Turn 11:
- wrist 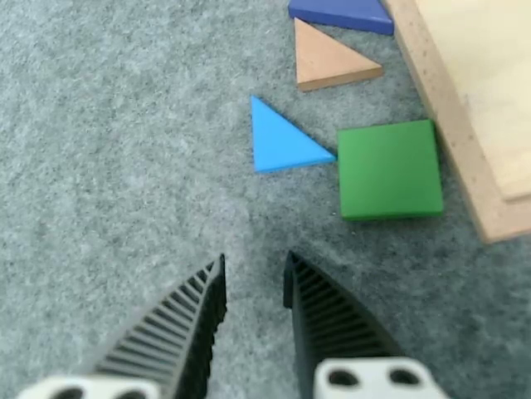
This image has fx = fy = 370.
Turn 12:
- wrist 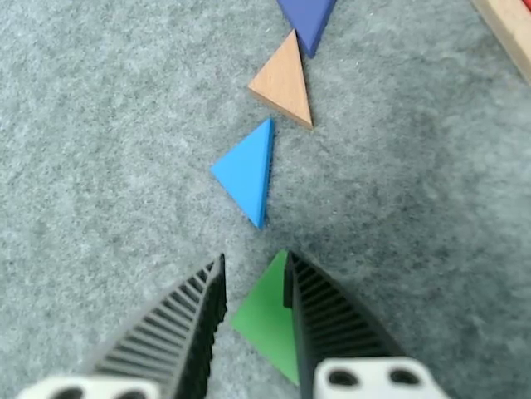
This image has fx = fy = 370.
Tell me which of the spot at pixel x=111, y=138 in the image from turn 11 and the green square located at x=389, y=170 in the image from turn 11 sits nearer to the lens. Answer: The green square located at x=389, y=170 in the image from turn 11.
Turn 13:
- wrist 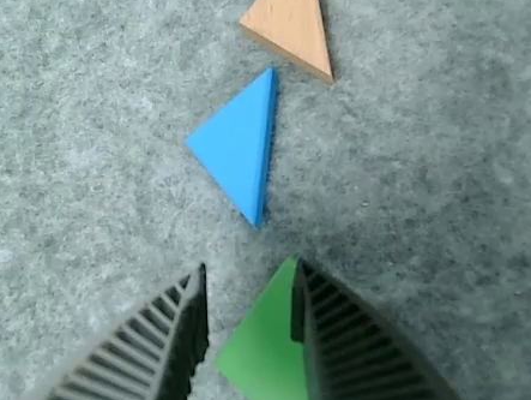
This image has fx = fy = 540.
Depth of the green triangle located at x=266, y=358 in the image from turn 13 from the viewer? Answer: 0.140 m.
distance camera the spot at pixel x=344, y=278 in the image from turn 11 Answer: 0.129 m.
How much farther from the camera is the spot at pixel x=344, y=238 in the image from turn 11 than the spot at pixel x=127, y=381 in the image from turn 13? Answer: 0.041 m.
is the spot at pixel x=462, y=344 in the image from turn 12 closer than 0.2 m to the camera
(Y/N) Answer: Y.
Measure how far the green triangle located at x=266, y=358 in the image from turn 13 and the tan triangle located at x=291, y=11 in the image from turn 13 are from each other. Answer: 0.100 m.
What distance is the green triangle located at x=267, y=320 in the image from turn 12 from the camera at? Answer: 0.126 m.
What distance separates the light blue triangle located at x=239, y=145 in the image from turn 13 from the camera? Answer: 0.160 m.
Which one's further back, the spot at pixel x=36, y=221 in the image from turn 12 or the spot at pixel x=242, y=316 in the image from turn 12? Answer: The spot at pixel x=36, y=221 in the image from turn 12.
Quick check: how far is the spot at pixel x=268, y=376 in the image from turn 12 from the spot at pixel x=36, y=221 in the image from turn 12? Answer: 0.125 m.
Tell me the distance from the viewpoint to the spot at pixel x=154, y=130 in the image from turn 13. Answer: 0.178 m.
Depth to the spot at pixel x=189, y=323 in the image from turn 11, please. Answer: 0.093 m.
